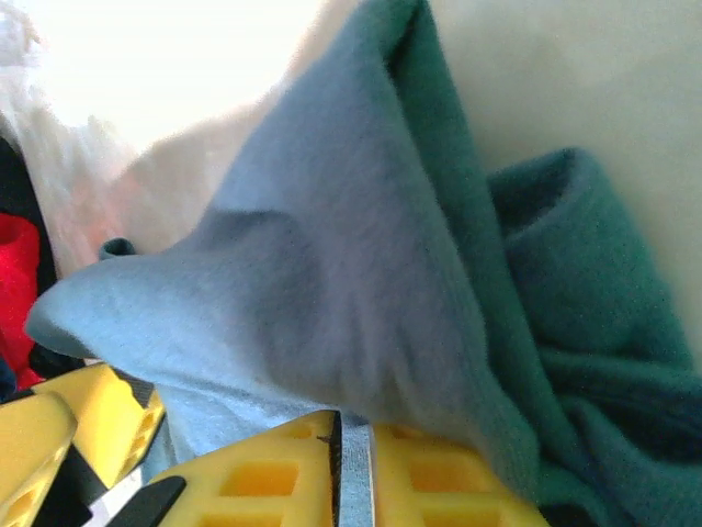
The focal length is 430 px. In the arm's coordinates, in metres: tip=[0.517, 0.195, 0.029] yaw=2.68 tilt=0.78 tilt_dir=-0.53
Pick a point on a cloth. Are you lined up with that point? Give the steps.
Cloth: at (357, 275)
Spot straight below the gripper: (367, 421)
Offset right in the picture ≈ 0.000 m
Offset up in the picture ≈ 0.037 m
Picture right, in the arm's axes = (cos(yaw), sin(yaw)) = (cos(2.68), sin(2.68)) = (-0.895, 0.445)
Picture up, in the arm's axes = (-sin(yaw), cos(yaw)) = (-0.445, -0.895)
Move = offset right * picture right + offset up * picture up = 0.000 * (-0.895, 0.445) + 0.037 * (-0.445, -0.895) = (-0.016, -0.033) m
Goal = tip + move = (0.517, 0.195) + (-0.016, -0.033) = (0.501, 0.162) m
Distance to move = sqrt((-0.016)^2 + (-0.033)^2) = 0.037 m
Lined up (within 0.02 m)? 0.037 >= 0.02, so no
